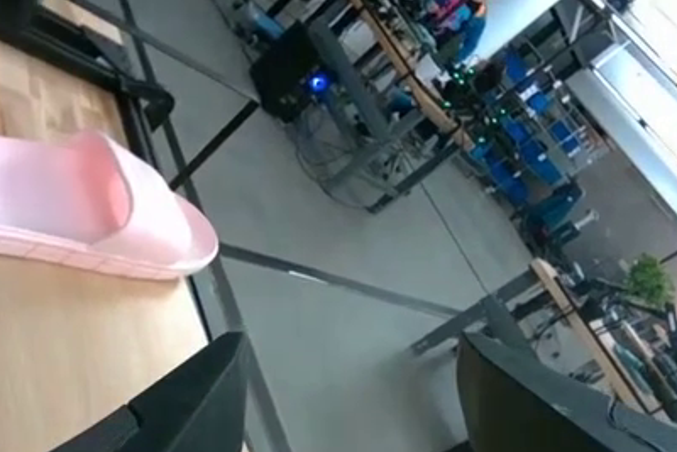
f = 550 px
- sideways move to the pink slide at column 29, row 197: left by 19 centimeters
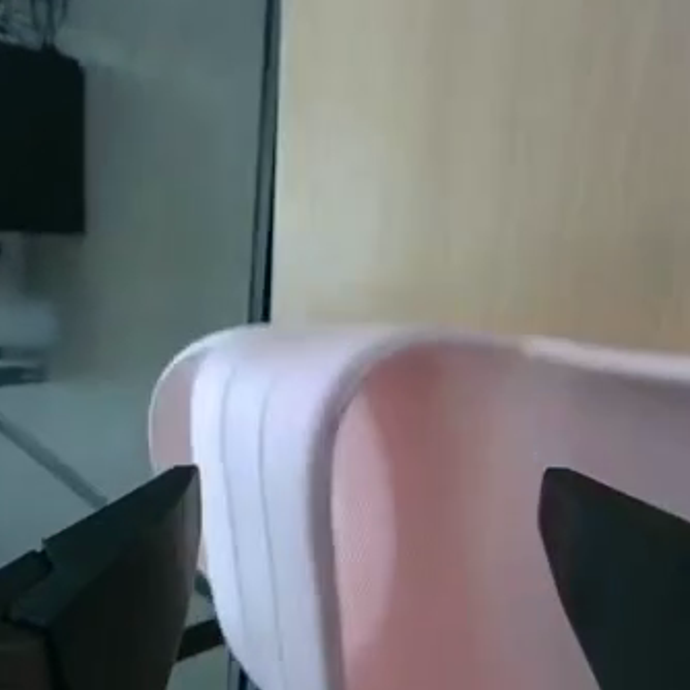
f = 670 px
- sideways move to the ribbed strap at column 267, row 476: left by 2 centimeters
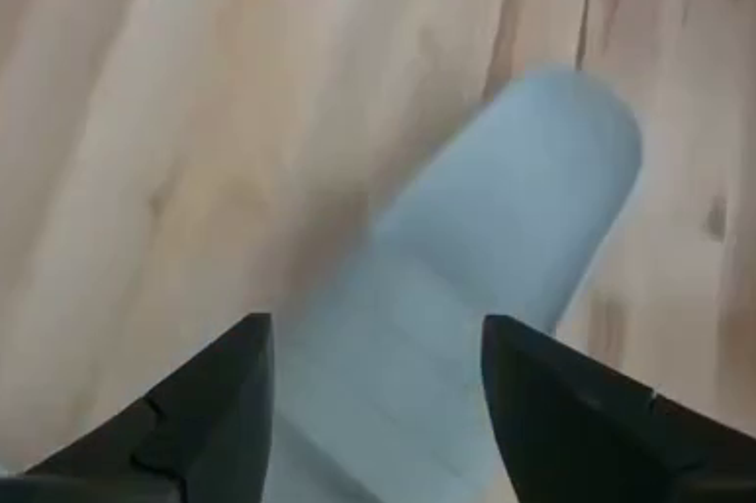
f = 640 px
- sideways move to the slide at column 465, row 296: right by 4 centimeters
